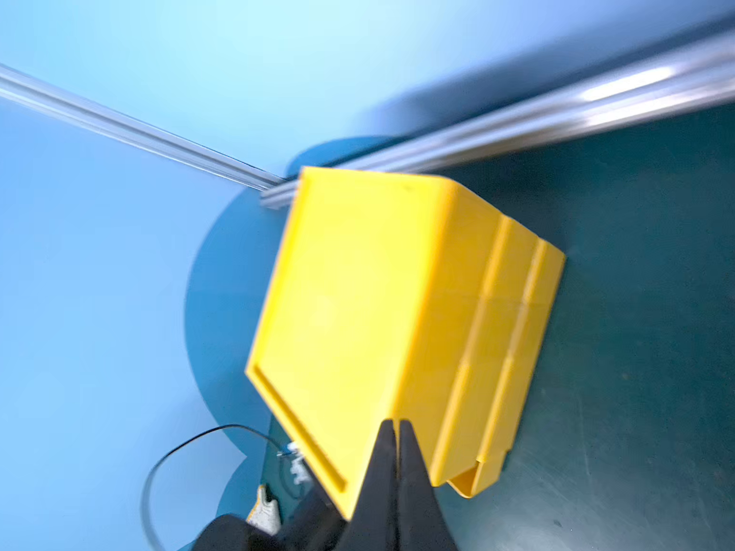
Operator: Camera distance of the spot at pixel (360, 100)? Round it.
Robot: 42 cm.
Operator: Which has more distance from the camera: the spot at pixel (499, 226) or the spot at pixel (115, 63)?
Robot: The spot at pixel (115, 63).
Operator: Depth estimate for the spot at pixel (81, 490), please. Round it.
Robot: 58 cm.
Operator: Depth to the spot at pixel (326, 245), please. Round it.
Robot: 27 cm.
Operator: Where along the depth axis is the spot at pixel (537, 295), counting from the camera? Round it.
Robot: 30 cm.
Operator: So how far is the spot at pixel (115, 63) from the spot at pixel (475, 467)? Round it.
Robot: 62 cm.
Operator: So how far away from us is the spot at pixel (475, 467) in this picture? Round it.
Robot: 30 cm.
